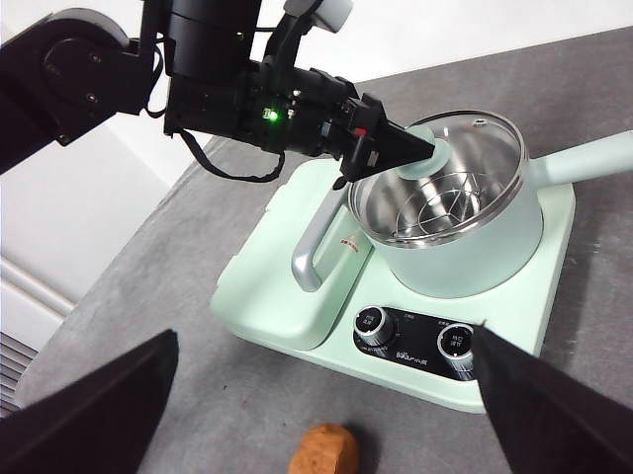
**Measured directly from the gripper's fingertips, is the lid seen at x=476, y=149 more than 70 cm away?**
no

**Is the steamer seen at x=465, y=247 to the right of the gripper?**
yes

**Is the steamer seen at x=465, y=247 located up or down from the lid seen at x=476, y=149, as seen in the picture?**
down

